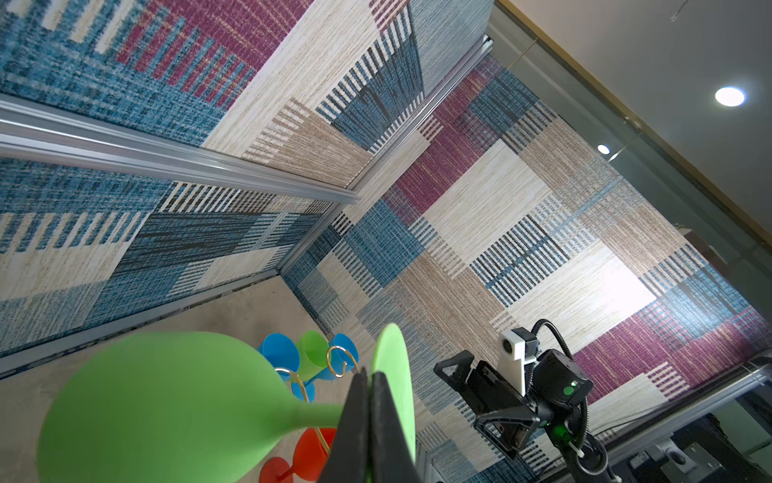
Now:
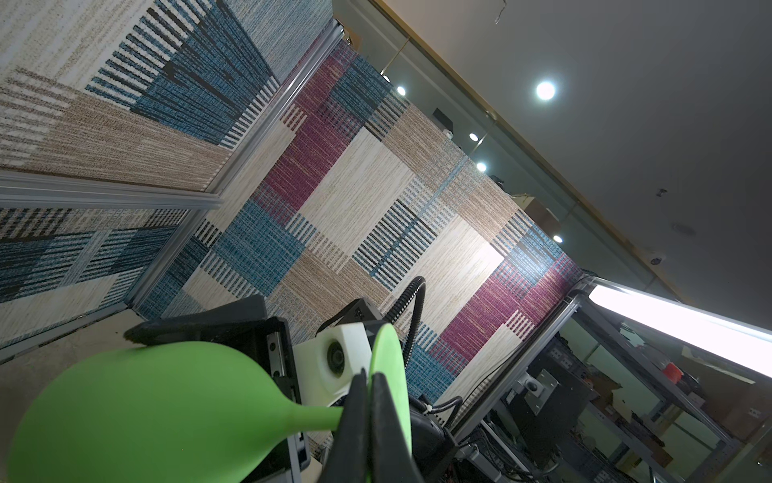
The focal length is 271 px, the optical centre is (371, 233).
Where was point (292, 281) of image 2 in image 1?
[408, 278]
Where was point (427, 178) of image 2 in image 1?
[566, 196]
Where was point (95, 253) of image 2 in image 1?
[274, 229]
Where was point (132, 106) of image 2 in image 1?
[332, 121]
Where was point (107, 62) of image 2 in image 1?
[333, 89]
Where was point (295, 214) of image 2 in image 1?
[419, 217]
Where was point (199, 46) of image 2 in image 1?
[386, 72]
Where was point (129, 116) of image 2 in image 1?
[328, 129]
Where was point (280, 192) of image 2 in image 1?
[408, 196]
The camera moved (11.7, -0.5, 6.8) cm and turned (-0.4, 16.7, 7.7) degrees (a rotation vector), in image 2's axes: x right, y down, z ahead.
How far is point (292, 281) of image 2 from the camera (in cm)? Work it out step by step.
In image 1: (408, 278)
Lens distortion: small
Without the rotation = (408, 278) rotated by (0.4, -16.7, -7.7) degrees = (334, 276)
Disparity in x = 334 - 292 = 42 px
Pixels from centre = 334 - 371 = -37 px
Depth = (focal length · move right - pixels from centre · move ahead) / disparity = (271 · 11.7 - (-37) · 6.8) / 42 = (3170.7 - (-251.6)) / 42 = 3422.3 / 42 = 81.5 cm
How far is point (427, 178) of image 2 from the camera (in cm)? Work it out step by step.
In image 1: (566, 196)
Lens distortion: small
Without the rotation = (566, 196) rotated by (0.4, -16.7, -7.7) degrees = (459, 182)
Disparity in x = 459 - 427 = 32 px
Pixels from centre = 459 - 371 = 88 px
Depth = (focal length · move right - pixels from centre · move ahead) / disparity = (271 · 11.7 - 88 · 6.8) / 32 = (3170.7 - 598.4) / 32 = 2572.3 / 32 = 80.4 cm
